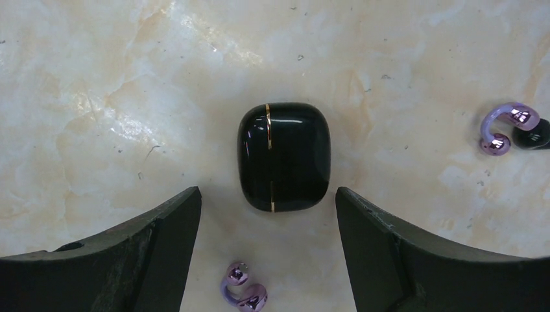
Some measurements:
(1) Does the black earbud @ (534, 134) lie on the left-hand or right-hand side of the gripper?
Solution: Right for the black earbud @ (534, 134).
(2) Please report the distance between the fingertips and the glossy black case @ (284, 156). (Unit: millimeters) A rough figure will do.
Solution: Distance is 31 mm.
